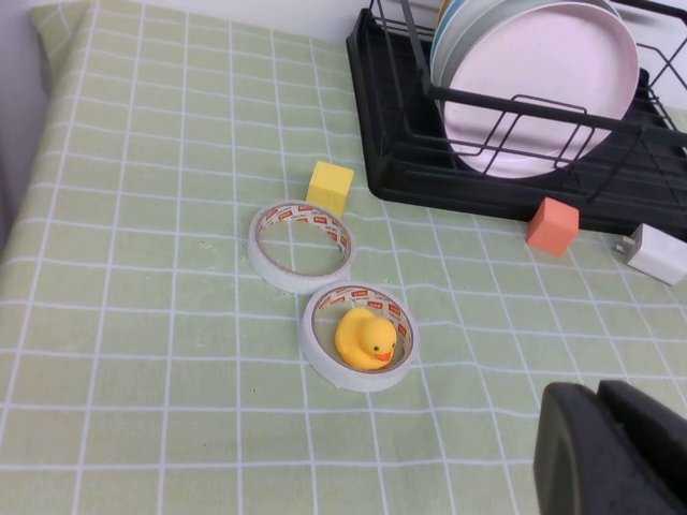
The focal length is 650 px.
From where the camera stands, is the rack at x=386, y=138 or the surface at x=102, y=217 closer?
That's the surface at x=102, y=217.
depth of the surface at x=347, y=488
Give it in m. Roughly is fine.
0.43 m.
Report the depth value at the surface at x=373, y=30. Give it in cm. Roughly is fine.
79 cm or so.
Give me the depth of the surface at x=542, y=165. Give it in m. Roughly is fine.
Around 0.68 m.
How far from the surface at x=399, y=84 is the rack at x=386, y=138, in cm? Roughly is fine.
7 cm
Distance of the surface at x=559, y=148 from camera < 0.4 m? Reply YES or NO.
NO.
